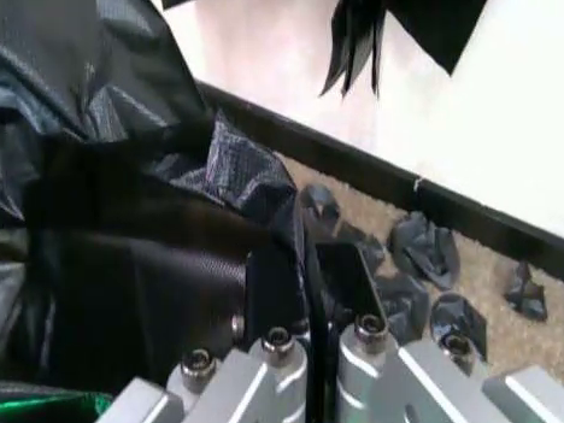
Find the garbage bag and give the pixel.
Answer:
(53, 181)

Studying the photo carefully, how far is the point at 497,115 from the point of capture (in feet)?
1.34

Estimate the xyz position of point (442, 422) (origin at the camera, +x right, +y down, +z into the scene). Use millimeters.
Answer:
(28, 28, 70)

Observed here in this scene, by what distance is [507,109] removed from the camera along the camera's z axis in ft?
1.31

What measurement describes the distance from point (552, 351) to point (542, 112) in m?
0.23

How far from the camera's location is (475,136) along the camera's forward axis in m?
0.44

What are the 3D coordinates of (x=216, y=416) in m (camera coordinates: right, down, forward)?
(-0.012, 0.027, 0.068)

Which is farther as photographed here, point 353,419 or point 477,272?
point 477,272

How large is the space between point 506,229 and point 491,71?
18.2 centimetres

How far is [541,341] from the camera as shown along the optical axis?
1.594 ft

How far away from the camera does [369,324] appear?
0.10 metres

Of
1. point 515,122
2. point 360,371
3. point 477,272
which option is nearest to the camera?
point 360,371

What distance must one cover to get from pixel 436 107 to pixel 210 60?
282mm

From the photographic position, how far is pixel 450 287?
1.640 feet

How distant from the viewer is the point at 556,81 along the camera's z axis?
367mm

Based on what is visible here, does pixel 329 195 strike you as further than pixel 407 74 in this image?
Yes

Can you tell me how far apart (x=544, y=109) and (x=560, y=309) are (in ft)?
0.73

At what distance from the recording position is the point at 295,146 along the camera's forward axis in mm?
550
